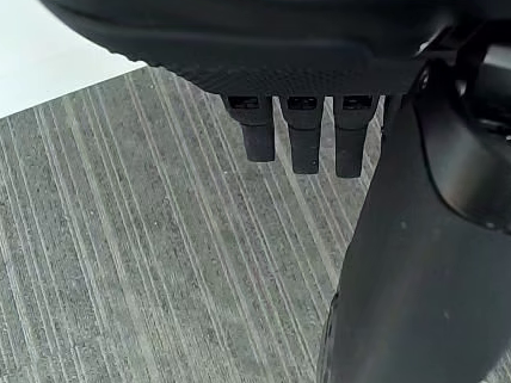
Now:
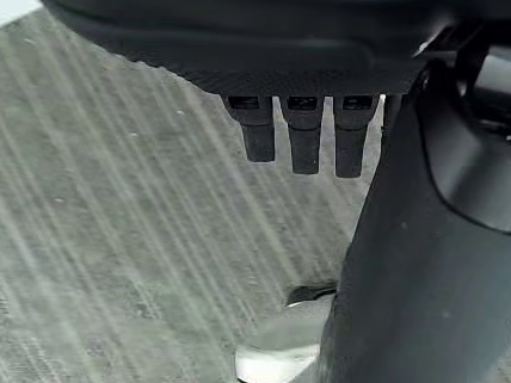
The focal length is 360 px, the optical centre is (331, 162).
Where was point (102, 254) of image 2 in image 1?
[184, 277]
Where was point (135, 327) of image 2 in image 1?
[202, 350]
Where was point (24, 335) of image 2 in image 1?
[106, 344]
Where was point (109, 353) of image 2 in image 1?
[175, 372]
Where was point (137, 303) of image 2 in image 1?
[208, 327]
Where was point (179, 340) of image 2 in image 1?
[240, 370]
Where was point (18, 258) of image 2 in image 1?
[113, 271]
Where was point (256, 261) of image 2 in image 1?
[318, 302]
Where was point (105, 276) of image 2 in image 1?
[184, 297]
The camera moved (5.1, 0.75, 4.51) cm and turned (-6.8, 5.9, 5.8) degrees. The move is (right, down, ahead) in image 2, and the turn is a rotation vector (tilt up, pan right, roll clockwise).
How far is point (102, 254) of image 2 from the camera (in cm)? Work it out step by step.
Same point in image 1: (184, 277)
Lens distortion: small
Corrected for the turn = (184, 277) rotated by (6.8, -5.9, -5.8) degrees = (155, 252)
Shift in x = 155 - 102 = 53 px
Pixels from centre = 155 - 331 = -176 px
Depth = (focal length * move right - pixels from centre * move ahead) / shift = (360 * 5.1 - (-176) * 4.51) / 53 = (1836 - (-793.76)) / 53 = 2629.76 / 53 = 49.6 cm
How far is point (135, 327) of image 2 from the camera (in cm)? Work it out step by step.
Same point in image 1: (202, 350)
Lens distortion: small
Corrected for the turn = (202, 350) rotated by (6.8, -5.9, -5.8) degrees = (185, 318)
Shift in x = 185 - 135 = 50 px
Pixels from centre = 185 - 331 = -146 px
Depth = (focal length * move right - pixels from centre * move ahead) / shift = (360 * 5.1 - (-146) * 4.51) / 50 = (1836 - (-658.46)) / 50 = 2494.46 / 50 = 49.9 cm
